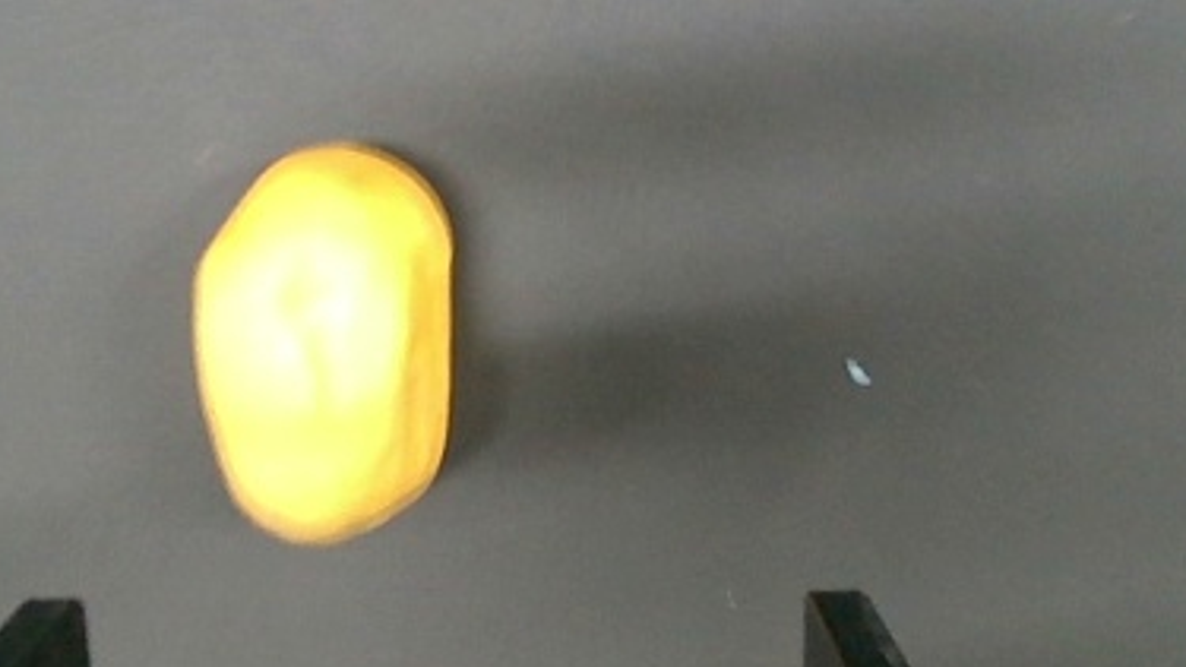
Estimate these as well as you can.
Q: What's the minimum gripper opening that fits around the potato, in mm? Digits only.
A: 59
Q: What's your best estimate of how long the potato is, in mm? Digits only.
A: 93
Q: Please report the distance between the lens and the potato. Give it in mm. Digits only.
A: 269
